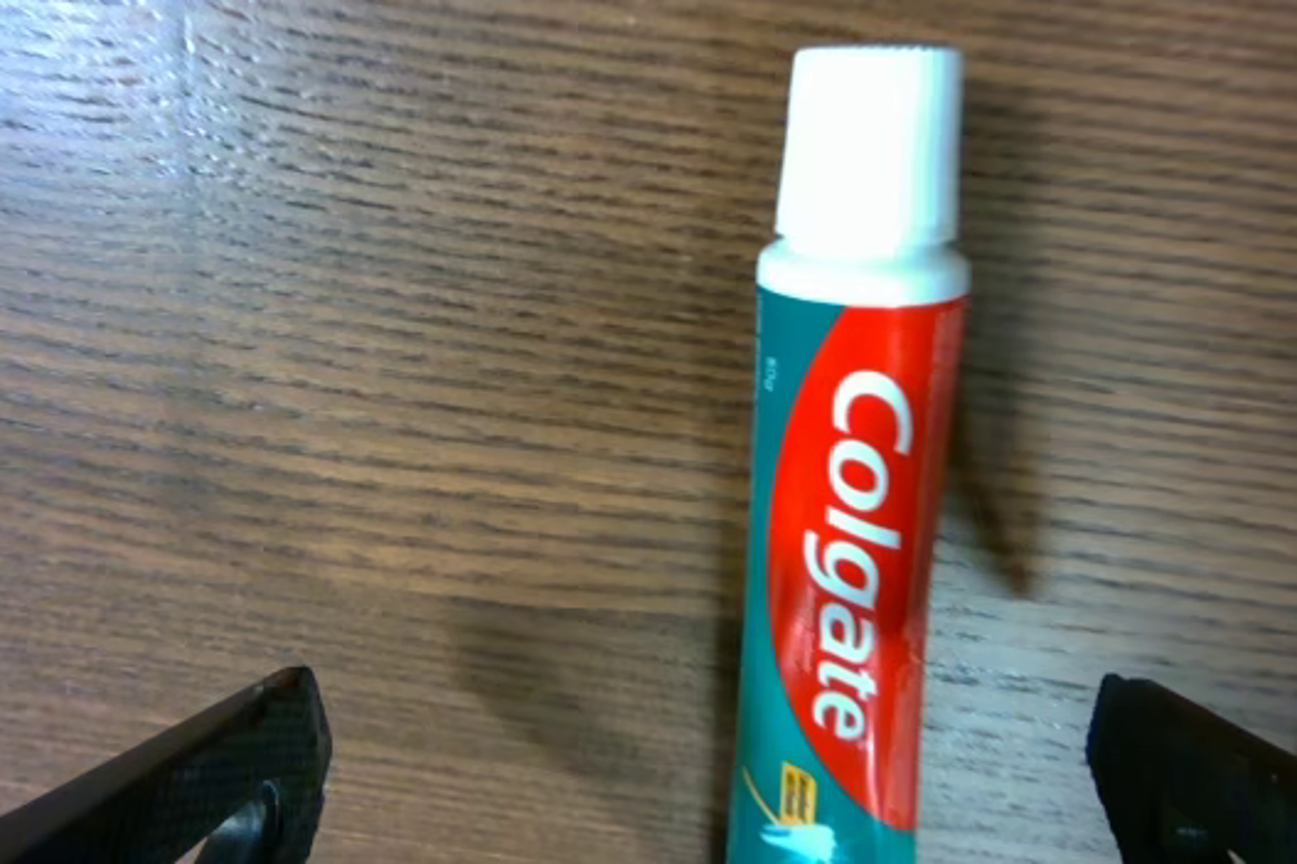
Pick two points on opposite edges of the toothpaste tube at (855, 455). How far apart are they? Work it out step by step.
Physical span ≈ 2.0 cm
Endpoints: (753, 450), (943, 461)
Apparent span = √((943 − 753)² + (461 − 450)²) = 190 px
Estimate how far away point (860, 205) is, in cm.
7.6
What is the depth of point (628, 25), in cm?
8.7
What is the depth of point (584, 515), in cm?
10.7
